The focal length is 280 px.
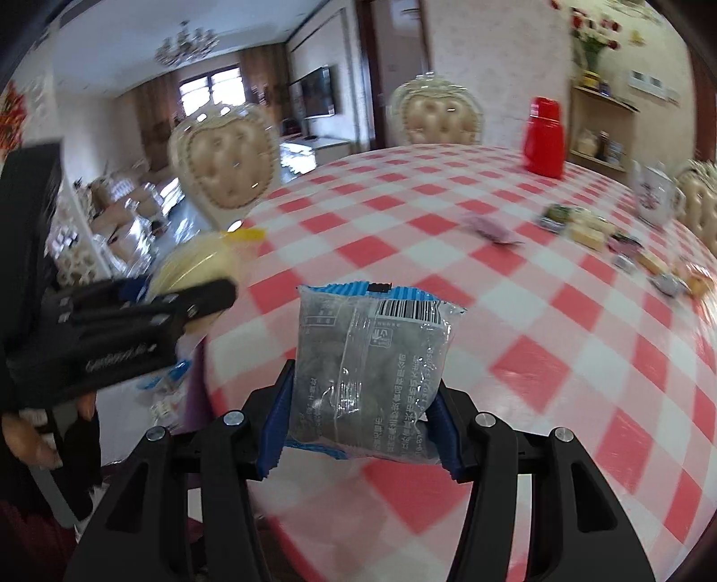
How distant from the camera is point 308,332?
0.357 ft

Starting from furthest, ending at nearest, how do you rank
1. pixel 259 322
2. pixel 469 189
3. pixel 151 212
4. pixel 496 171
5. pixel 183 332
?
pixel 151 212, pixel 496 171, pixel 469 189, pixel 259 322, pixel 183 332

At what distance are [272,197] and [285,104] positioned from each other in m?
5.144

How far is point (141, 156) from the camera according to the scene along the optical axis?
3.253 m

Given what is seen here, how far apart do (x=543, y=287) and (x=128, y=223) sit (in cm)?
286.9

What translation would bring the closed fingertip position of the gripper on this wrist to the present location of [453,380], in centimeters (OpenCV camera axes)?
(6.6, 2.3, 5.4)

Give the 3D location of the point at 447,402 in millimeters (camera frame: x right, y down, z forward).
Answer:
(30, 36, 86)

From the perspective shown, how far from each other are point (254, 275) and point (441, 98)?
1444 millimetres

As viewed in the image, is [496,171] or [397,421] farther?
[496,171]

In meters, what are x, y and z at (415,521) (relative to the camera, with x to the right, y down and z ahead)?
(0.031, 0.123, 0.113)

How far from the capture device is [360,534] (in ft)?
0.359

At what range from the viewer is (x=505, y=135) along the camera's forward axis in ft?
4.017

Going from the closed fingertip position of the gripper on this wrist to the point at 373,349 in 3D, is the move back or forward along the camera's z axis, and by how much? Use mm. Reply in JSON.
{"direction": "back", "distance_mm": 32}

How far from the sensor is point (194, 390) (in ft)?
0.652

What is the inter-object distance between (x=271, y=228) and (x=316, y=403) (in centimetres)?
36.7

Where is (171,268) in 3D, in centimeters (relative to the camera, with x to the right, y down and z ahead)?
(-11.7, -1.8, 14.3)

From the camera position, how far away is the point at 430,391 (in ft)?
0.298

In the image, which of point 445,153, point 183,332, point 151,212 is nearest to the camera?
point 183,332

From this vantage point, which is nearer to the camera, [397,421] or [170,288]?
[397,421]

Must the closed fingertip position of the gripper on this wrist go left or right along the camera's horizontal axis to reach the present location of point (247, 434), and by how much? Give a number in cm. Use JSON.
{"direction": "left", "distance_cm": 3.5}

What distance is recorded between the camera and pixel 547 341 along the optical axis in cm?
19.6

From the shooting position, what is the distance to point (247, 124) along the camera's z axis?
971 mm

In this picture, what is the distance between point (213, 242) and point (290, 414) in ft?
0.374

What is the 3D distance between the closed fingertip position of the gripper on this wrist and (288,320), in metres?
0.134

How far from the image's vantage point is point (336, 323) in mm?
106

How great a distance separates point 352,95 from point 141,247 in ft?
8.741
